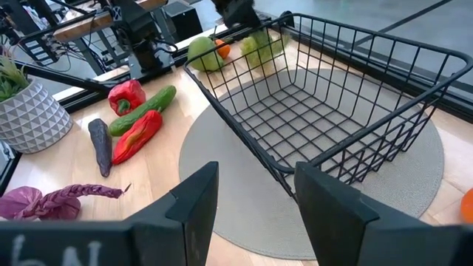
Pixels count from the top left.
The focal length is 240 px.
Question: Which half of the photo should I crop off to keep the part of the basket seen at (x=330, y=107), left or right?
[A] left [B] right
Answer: A

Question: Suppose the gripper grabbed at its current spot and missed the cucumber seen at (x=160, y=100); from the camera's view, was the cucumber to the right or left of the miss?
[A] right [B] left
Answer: B

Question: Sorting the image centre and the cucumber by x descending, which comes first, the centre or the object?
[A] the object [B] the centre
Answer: B

